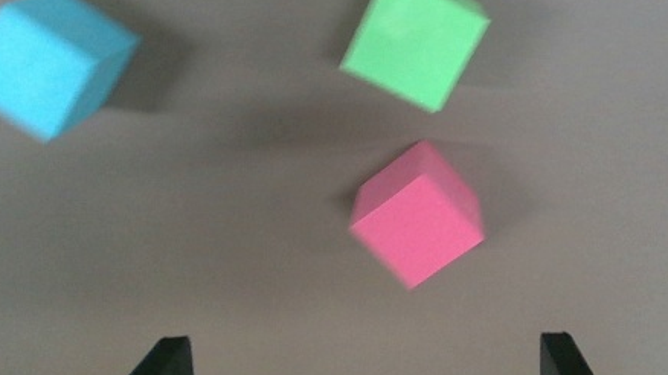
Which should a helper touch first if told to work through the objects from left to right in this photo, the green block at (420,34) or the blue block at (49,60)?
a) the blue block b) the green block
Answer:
a
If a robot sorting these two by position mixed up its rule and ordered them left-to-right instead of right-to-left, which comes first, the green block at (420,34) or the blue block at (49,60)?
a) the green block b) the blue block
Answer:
b
